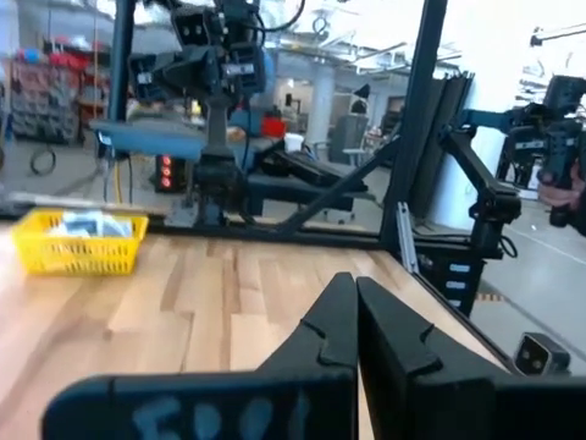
Prompt: Using depth, how far is the point at (x=165, y=246) from the point at (x=336, y=28)?
Response: around 290.4 cm

Prompt: Who's farther from the camera here, the point at (x=149, y=62) or the point at (x=415, y=304)?
Response: the point at (x=149, y=62)

Prompt: How far off is the point at (x=369, y=307) from whoever took this picture?
Response: around 8.4 cm

Prompt: How far away does the point at (x=165, y=246) sit from the point where this was shot?
Response: around 53.0 cm

Prompt: Q: distance between the point at (x=26, y=67) and the point at (x=415, y=304)?
Response: around 396.1 cm

Prompt: What is the distance between the camera and the point at (x=336, y=28)?
Response: around 297.7 cm

